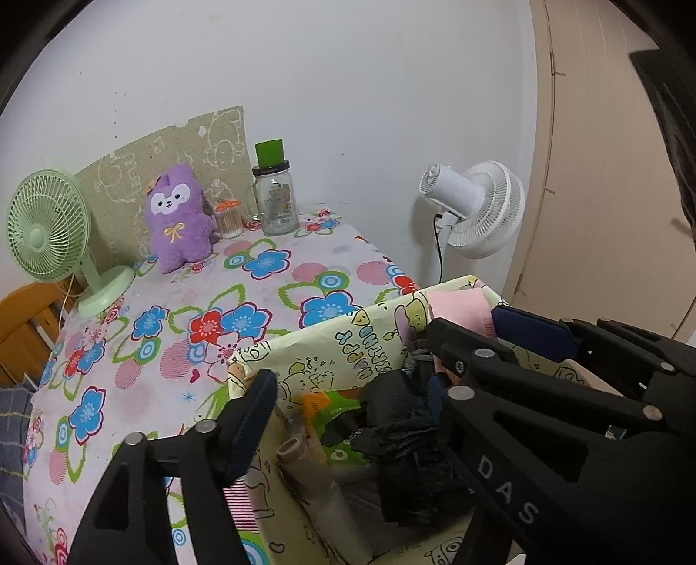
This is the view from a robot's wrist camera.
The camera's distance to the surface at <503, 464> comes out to 4.0 cm.
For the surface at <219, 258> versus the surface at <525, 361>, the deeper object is the surface at <219, 258>.
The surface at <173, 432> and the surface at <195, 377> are 7.1 cm apart.
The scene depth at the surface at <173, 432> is 20.2 cm.
